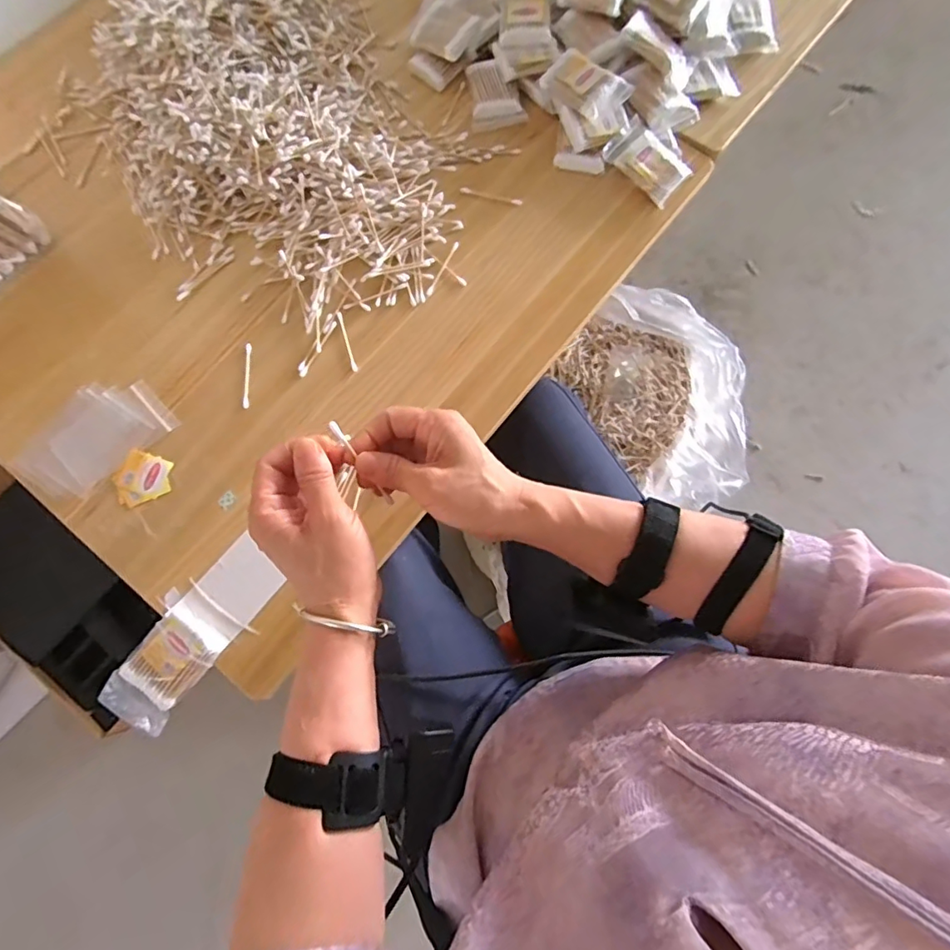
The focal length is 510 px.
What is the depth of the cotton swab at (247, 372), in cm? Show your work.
Edges: (248, 342), (245, 409)
Actual size ≈ 7.3 cm
Apparent size = √((248 − 245)² + (409 − 342)²) = 67 px
Distance = focal length × actual size / apparent size = 510 × 7.3 / 67 = 55.6 cm
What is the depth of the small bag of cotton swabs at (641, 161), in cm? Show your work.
Edges: (620, 132), (681, 185)
Actual size ≈ 9.7 cm
Apparent size = √((681 − 620)² + (185 − 132)²) = 81 px
Distance = focal length × actual size / apparent size = 510 × 9.7 / 81 = 61.1 cm
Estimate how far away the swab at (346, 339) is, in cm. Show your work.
Edges: (338, 311), (355, 373)
Actual size ≈ 7.1 cm
Apparent size = √((355 − 338)² + (373 − 311)²) = 64 px
Distance = focal length × actual size / apparent size = 510 × 7.1 / 64 = 56.6 cm
